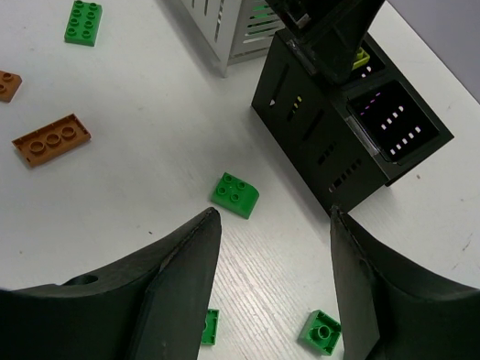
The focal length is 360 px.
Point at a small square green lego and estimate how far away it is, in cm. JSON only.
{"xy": [321, 332], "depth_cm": 36.3}
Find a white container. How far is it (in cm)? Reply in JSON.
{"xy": [237, 24], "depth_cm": 40.3}
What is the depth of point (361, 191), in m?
0.36
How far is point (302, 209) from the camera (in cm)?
43.3
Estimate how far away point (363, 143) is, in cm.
33.4
